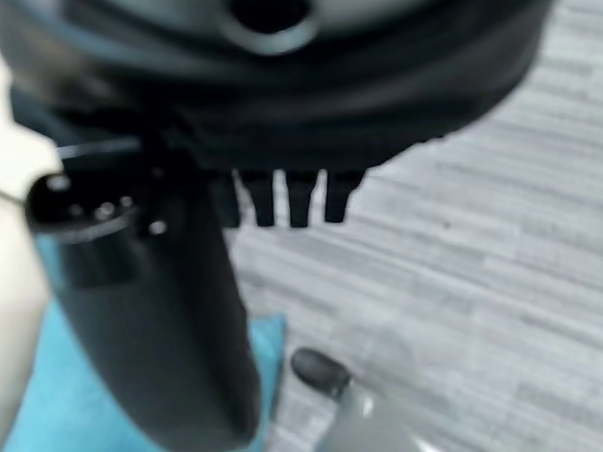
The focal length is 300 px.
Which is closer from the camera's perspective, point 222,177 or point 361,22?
point 361,22

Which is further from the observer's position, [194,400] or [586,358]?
[586,358]

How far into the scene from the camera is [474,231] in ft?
2.08

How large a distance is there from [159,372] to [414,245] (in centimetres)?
64.2

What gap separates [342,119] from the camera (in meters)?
0.06

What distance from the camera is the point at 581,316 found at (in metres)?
0.54

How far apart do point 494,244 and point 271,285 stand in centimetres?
48.3

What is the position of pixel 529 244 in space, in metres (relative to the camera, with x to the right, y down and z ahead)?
(0.458, 0.038, 0.605)

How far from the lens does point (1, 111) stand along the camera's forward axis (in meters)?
0.40

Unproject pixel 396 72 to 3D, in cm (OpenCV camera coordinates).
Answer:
(1.6, -2.5, 5.0)

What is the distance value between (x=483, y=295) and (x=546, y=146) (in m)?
0.37

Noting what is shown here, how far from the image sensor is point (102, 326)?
0.07 m

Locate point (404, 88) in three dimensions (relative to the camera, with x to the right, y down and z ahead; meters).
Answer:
(0.018, -0.024, 0.052)

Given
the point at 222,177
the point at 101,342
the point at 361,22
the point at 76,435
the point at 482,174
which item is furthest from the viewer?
the point at 482,174

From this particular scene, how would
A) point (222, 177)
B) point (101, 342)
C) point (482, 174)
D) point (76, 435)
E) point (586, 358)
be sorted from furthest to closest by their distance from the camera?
point (482, 174), point (586, 358), point (76, 435), point (222, 177), point (101, 342)

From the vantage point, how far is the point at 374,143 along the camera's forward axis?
0.211 feet

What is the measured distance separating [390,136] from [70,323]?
83 millimetres

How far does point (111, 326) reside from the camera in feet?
0.22

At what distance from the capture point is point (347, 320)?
0.63 m

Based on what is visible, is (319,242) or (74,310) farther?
(319,242)

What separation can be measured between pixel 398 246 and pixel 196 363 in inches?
24.71

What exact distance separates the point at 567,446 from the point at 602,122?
2.170 feet

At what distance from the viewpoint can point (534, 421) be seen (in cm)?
50.9
